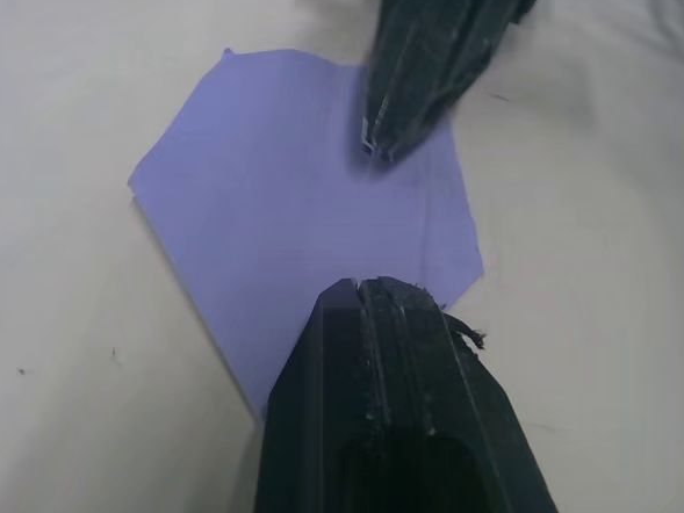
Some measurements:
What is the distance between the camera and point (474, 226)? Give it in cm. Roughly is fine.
About 12 cm.
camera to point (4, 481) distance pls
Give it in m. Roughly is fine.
About 0.08 m.
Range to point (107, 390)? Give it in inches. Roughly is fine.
About 3 in.
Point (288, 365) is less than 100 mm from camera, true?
Yes.
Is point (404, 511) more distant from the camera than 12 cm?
No.
